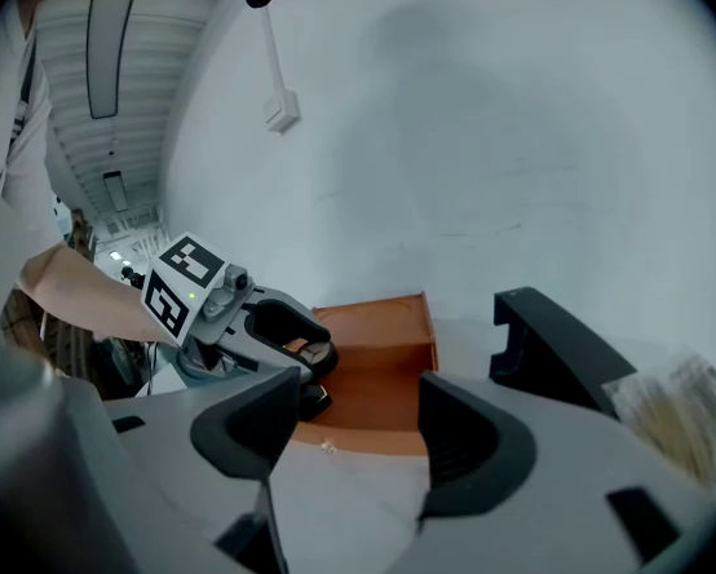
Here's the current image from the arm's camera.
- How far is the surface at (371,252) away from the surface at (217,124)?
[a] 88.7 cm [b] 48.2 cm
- a
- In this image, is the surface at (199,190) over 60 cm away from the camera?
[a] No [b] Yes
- b
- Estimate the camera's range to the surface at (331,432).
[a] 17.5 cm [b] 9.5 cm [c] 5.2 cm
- a
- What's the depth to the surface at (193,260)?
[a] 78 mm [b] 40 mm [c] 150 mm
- c
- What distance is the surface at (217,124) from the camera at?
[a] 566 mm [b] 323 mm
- a
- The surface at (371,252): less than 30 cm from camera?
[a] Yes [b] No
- b
